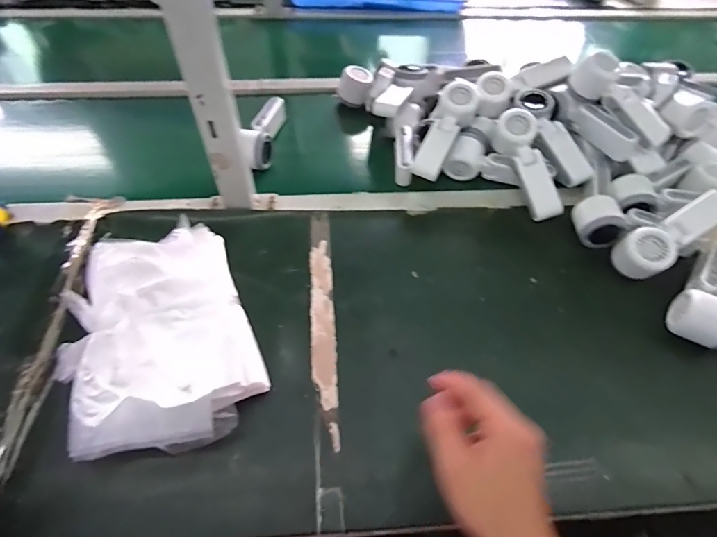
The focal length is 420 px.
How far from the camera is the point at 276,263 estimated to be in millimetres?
549

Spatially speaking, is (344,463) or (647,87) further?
(647,87)

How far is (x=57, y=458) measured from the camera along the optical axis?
0.40 meters

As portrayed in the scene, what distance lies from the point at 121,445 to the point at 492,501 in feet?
1.08

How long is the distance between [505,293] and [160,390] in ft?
1.37

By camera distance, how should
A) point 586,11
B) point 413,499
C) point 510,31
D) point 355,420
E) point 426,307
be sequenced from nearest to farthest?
1. point 413,499
2. point 355,420
3. point 426,307
4. point 586,11
5. point 510,31

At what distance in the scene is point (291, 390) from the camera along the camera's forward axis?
457 mm

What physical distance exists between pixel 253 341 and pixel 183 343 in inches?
2.83

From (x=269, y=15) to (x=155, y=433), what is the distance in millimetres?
1018

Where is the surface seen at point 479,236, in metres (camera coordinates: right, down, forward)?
(0.169, -0.045, 0.587)

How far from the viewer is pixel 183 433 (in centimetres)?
39.1

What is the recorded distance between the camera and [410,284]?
1.776 ft

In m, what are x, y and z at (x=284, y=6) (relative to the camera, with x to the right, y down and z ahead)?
(-0.185, -0.657, 1.046)

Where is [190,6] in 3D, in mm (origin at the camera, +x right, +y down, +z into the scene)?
(-152, -238, 380)

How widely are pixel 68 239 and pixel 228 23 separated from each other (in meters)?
0.74

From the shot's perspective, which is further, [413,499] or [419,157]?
[419,157]

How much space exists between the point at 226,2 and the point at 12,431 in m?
1.04

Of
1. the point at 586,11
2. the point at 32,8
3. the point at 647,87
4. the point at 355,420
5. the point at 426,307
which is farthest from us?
the point at 586,11

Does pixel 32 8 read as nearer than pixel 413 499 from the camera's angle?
No

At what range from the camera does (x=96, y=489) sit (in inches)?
15.47

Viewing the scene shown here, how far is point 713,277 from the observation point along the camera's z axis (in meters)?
0.52

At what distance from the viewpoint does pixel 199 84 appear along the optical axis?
1.496 feet

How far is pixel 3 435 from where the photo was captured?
0.42 metres
